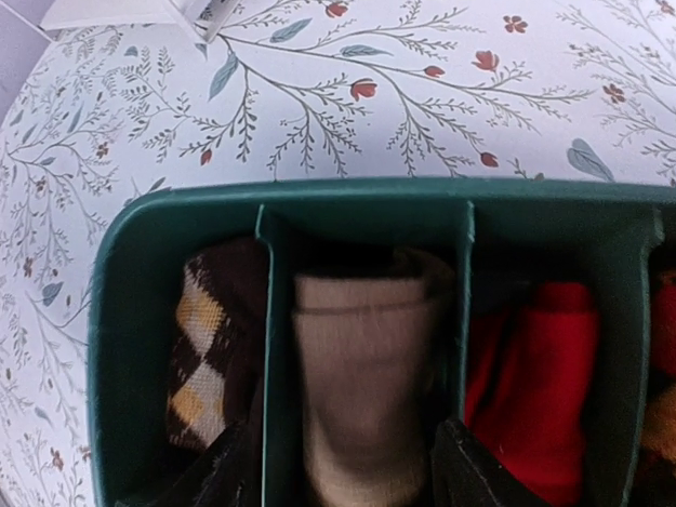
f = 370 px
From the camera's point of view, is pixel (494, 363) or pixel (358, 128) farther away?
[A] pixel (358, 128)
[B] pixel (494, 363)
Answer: [A] pixel (358, 128)
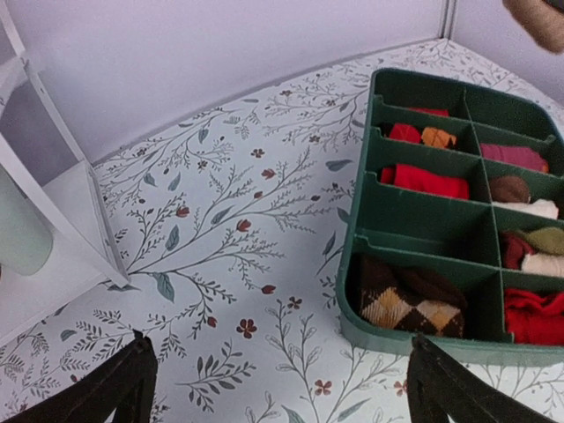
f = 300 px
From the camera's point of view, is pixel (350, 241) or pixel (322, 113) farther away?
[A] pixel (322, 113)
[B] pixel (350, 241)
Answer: [A] pixel (322, 113)
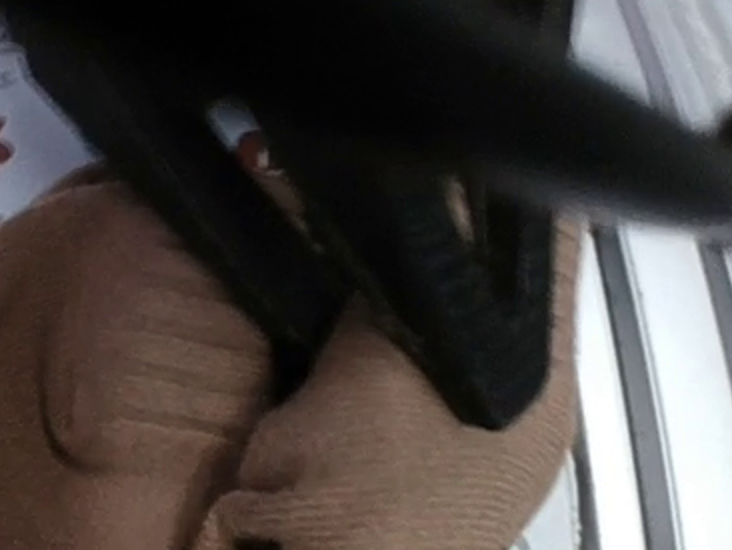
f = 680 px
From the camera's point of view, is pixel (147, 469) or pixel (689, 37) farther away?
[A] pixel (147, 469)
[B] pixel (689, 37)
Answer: [B] pixel (689, 37)
